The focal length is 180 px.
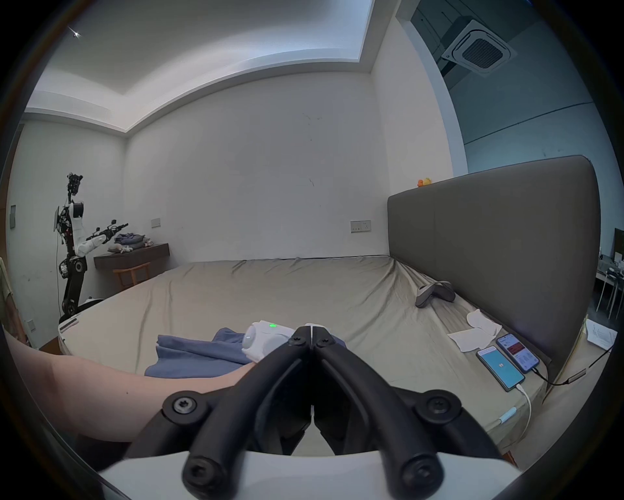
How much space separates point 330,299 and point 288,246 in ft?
2.92

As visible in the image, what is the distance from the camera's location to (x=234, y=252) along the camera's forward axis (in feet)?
5.26

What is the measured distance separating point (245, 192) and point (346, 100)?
1269 millimetres

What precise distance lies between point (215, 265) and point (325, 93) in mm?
1869

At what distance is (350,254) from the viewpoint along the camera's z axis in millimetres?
1562

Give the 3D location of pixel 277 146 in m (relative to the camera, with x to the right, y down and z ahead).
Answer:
(-0.305, -0.900, 1.427)

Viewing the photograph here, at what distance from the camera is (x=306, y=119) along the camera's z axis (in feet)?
4.50

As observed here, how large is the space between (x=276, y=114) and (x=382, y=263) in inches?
61.87

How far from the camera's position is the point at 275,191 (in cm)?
149.8

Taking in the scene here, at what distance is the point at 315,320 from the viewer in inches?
23.95

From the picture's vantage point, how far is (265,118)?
54.28 inches

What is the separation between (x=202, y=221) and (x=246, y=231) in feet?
1.60

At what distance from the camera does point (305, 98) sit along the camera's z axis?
52.37 inches

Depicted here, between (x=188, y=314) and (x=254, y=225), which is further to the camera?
(x=254, y=225)

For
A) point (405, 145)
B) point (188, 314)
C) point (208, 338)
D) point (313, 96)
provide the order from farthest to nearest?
point (313, 96) → point (405, 145) → point (188, 314) → point (208, 338)

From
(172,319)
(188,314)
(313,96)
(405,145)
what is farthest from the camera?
(313,96)

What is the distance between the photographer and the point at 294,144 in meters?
1.42

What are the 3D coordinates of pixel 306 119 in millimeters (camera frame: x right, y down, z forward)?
(-48, -1152, 1373)

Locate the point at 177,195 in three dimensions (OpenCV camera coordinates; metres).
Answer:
(-1.389, -0.562, 1.525)

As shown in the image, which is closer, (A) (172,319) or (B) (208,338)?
(B) (208,338)

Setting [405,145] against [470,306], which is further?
[405,145]

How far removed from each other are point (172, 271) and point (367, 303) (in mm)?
1575

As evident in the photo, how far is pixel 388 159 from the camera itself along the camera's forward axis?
1388mm
